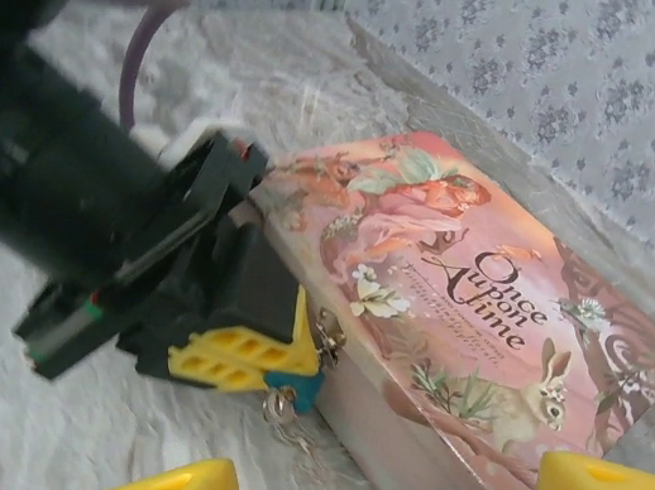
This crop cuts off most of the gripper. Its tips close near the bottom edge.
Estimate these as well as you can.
Laterally, the small silvery key lies away from the gripper tips by 55 mm left.
The lateral move that lines the hand up with the pink box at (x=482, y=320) is 52 mm right.
Taken left-right from the claw, the padlock is located 43 mm left.
Along the tool axis, the pink box sits beyond the tool tip by 159 mm.
